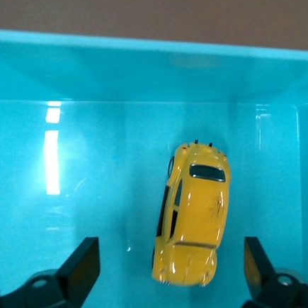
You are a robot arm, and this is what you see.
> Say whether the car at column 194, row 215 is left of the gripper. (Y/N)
N
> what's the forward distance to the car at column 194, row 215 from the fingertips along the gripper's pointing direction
19 millimetres
